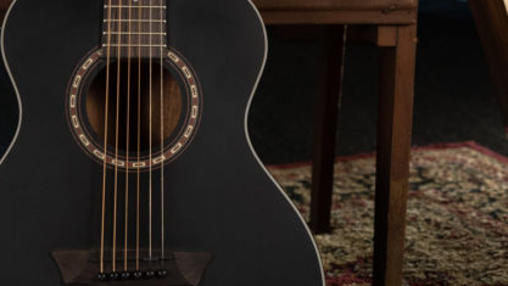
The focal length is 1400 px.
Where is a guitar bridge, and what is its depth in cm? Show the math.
Pixel: (132, 269)
Endpoints: (59, 269), (205, 270)
Apparent size = sqrt((205 - 59)^2 + (270 - 269)^2) = 146 px
Actual size: about 13.8 cm
Distance = focal length * actual size / apparent size = 1400 * 13.8 / 146 = 132.3 cm
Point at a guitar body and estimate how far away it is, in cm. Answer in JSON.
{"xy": [68, 185], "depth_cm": 133.6}
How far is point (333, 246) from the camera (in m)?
1.757
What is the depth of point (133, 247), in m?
1.331
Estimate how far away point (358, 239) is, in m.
1.783
